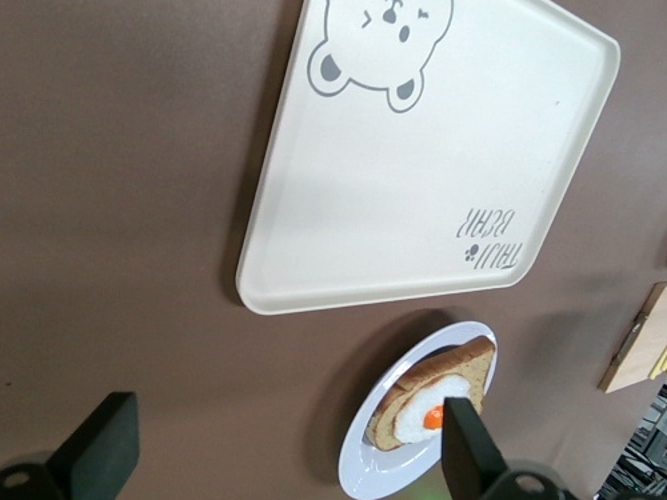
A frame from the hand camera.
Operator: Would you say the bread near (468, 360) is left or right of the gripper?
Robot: right
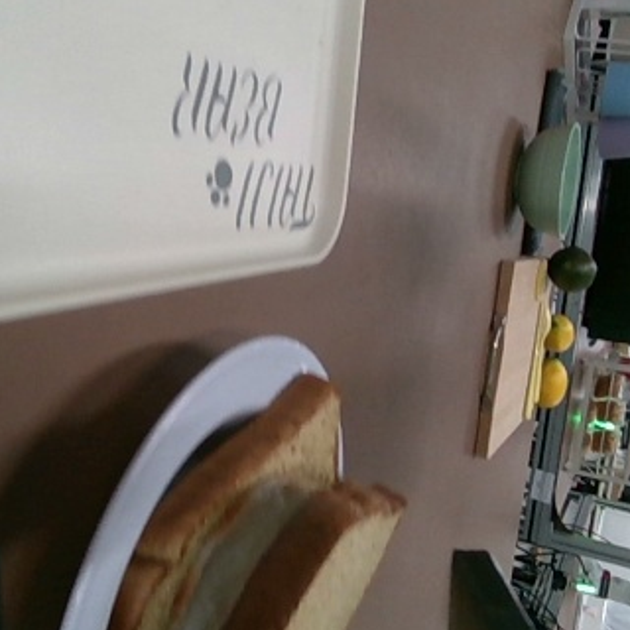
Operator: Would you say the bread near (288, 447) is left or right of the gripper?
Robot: right
